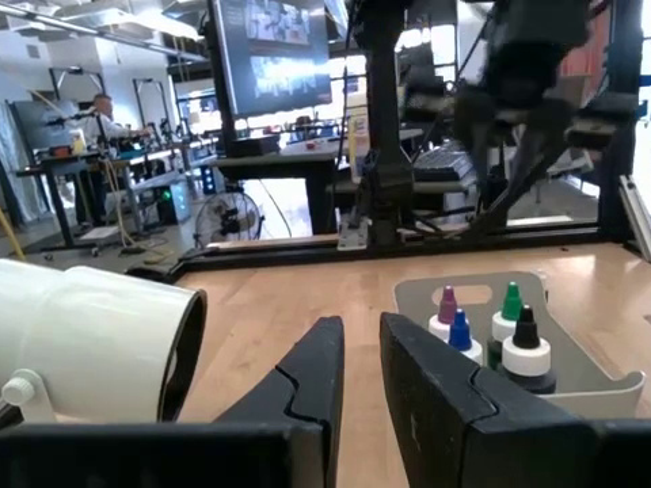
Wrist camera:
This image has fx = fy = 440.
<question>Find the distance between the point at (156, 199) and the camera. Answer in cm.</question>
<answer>approx. 430.7 centimeters</answer>
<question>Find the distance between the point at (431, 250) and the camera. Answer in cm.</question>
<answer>approx. 73.9 centimeters</answer>
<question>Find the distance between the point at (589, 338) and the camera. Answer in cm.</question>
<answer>approx. 44.9 centimeters</answer>
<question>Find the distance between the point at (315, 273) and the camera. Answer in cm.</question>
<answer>approx. 71.9 centimeters</answer>
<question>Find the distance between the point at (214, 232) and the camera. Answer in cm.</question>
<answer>approx. 340.3 centimeters</answer>
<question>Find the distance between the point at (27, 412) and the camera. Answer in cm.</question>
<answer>approx. 26.7 centimeters</answer>
